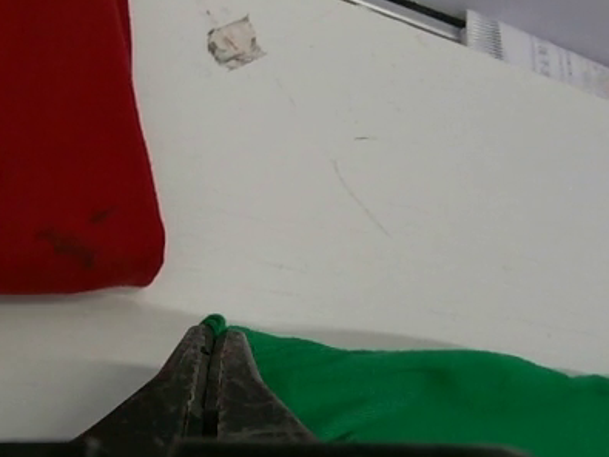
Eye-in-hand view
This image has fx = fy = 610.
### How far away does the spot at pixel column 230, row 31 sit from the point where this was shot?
26.9 cm

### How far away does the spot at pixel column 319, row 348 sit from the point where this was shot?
21.6 cm

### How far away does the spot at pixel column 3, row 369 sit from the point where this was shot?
16.6 cm

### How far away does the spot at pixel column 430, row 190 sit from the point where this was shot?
28.4 cm

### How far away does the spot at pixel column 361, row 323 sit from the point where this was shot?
23.3 cm

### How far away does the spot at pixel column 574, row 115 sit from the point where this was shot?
36.9 cm

